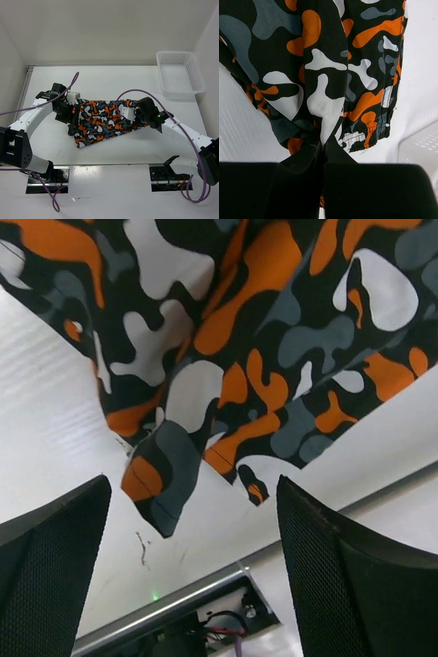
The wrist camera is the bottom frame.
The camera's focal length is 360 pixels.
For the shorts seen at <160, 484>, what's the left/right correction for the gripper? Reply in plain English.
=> The side-to-side move that centers the gripper on the shorts seen at <160, 484> is 1.3 centimetres to the left.
